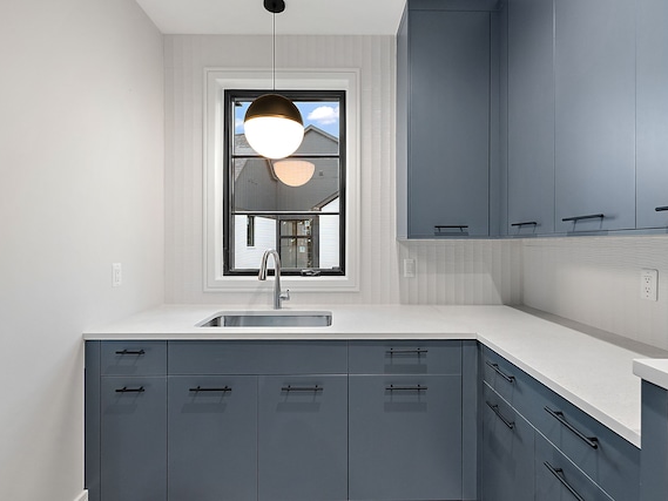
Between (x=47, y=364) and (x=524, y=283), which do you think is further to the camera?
(x=524, y=283)

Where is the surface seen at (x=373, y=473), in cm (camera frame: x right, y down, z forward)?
(18, 100, 186)

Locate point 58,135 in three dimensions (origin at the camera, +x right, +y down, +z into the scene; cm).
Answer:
(-107, -45, 161)

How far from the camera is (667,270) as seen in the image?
4.84ft

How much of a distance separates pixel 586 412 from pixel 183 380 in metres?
1.54

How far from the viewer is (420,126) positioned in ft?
7.12

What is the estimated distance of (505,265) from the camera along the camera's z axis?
2567 mm

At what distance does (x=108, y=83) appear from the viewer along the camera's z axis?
1.94 meters

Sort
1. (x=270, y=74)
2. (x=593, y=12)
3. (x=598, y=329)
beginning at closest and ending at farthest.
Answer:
(x=593, y=12), (x=598, y=329), (x=270, y=74)

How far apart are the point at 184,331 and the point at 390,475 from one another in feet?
3.69

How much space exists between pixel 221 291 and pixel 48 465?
1.18 m

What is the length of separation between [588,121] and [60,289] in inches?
80.0

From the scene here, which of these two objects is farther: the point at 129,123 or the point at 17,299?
the point at 129,123

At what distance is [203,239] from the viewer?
8.35 ft

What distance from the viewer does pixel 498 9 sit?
2128 millimetres

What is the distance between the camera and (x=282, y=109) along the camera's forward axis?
2.08 meters

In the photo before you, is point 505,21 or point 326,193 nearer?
point 505,21

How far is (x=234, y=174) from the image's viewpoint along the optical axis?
8.72 ft

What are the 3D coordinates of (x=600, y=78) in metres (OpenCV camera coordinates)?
(0.85, -0.55, 1.32)

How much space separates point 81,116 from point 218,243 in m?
1.04

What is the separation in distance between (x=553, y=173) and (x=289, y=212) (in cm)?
156

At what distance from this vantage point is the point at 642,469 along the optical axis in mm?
765

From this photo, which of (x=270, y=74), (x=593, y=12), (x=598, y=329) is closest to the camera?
(x=593, y=12)
